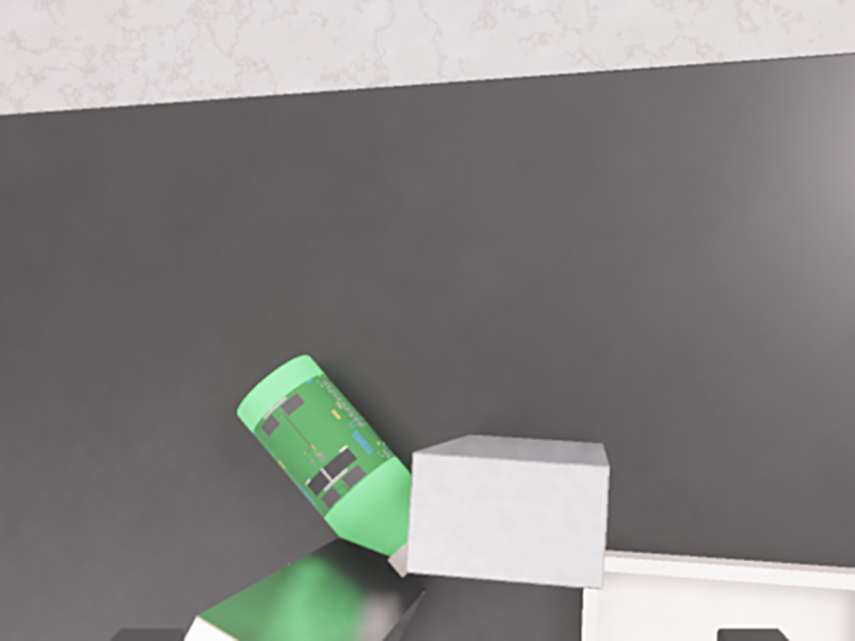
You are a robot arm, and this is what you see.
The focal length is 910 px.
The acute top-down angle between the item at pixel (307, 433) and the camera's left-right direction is 48°.
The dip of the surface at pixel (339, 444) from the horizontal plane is 29°.
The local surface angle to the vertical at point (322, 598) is 0°.
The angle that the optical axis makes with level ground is 79°.
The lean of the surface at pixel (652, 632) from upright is 90°.
